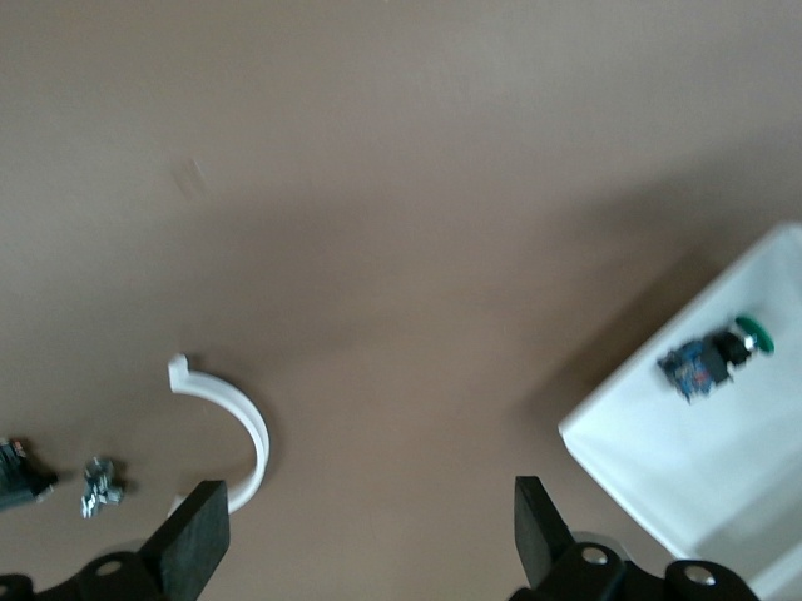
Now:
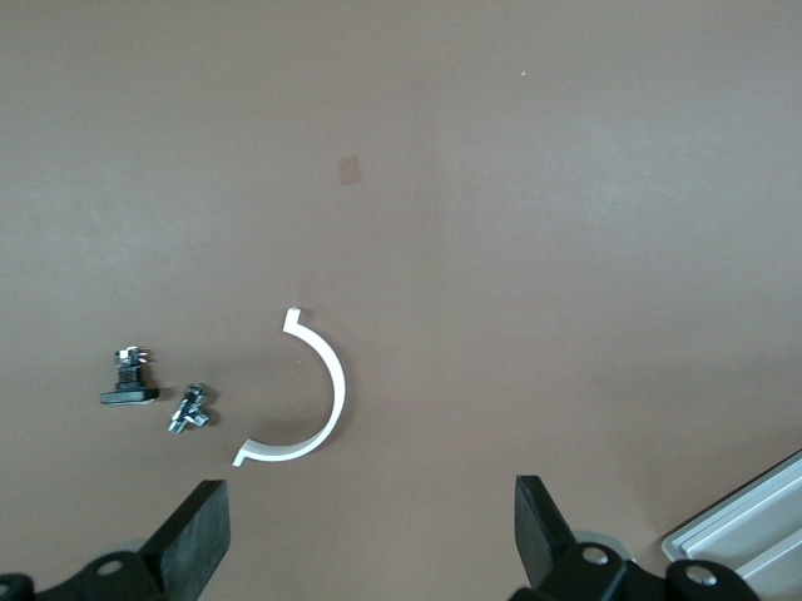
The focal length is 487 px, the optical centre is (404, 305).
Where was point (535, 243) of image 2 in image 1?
[444, 218]
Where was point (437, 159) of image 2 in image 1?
[297, 138]
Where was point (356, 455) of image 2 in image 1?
[299, 484]
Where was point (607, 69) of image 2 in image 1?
out of view
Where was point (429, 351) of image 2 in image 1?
[348, 365]
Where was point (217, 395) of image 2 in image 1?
[125, 462]
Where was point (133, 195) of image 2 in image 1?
out of view
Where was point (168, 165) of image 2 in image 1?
out of view
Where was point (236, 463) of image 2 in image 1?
hidden
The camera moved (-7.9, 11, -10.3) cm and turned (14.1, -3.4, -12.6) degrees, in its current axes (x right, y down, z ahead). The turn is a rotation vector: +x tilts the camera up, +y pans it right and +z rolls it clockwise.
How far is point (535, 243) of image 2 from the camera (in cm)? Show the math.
Same point in image 1: (444, 218)
Lens distortion: small
With the camera's turn undone = (444, 218) rotated by (-14.1, 3.4, 12.6) degrees = (477, 352)
Disparity in y = 352 - 243 = 109 px
Pixels from centre = 352 - 305 = 47 px
Depth = (focal length × move down - pixels from centre × move ahead) / disparity = (487 × 11 - 47 × (-10.3)) / 109 = (5357 - (-484.1)) / 109 = 5841.1 / 109 = 53.6 cm
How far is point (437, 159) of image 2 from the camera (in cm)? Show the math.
Same point in image 1: (297, 138)
Lens distortion: small
With the camera's turn undone = (297, 138) rotated by (-14.1, 3.4, 12.6) degrees = (356, 249)
Disparity in y = 249 - 159 = 90 px
Pixels from centre = 249 - 305 = -56 px
Depth = (focal length × move down - pixels from centre × move ahead) / disparity = (487 × 11 - (-56) × (-10.3)) / 90 = (5357 - 576.8) / 90 = 4780.2 / 90 = 53.1 cm
